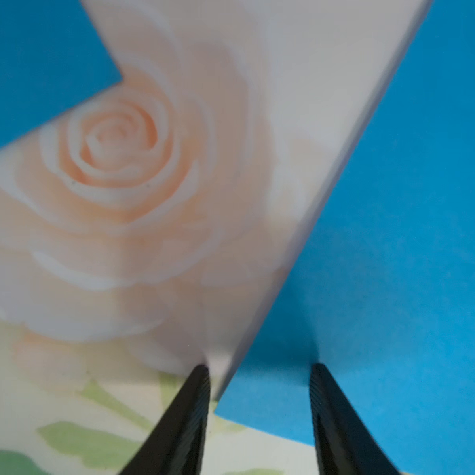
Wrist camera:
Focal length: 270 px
Operator: Relative to my fingertips, how far to the side is the blue paper at (467, 289), in cm? Roughly is fine. Answer in a sentence.
Robot: Taken left-right from the claw, the blue paper at (467, 289) is located 7cm to the right.
Operator: What forward distance along the gripper's axis separates the fingertips from the blue paper at (467, 289), in cm? Roughly is fine. Answer in a sentence.
Robot: To be level with the blue paper at (467, 289), the gripper must still advance 1cm.
Operator: Operator here: in the gripper camera, should I jog up or down to aim at the blue paper at (467, 289)? Answer in a sentence.
Robot: To be aimed dead at the blue paper at (467, 289), I should move in my camera view up.
